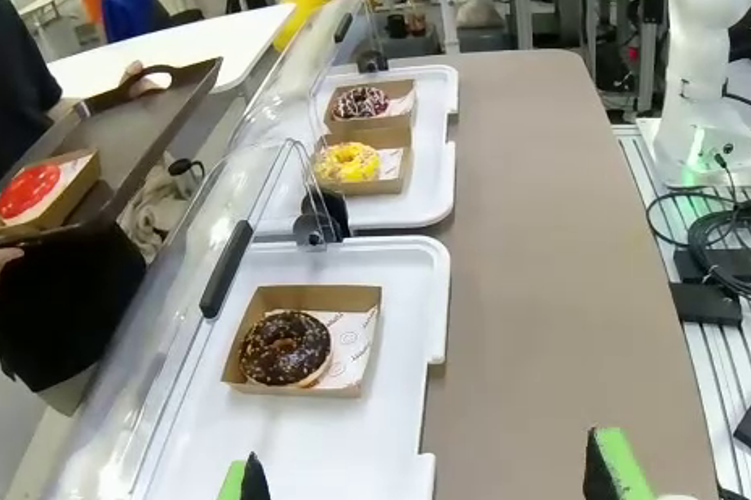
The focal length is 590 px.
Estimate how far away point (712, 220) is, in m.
0.833
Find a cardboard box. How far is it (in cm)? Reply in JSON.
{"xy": [52, 217], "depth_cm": 55.3}
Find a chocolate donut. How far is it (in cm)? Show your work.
Location: (285, 350)
Edges: (240, 348), (329, 348)
Apparent size = 329 − 240 = 89 px
True size ≈ 9.1 cm
Depth = focal length × true size / apparent size = 590 × 9.1 / 89 = 60.3 cm
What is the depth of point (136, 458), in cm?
32.3
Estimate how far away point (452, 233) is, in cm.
70.1
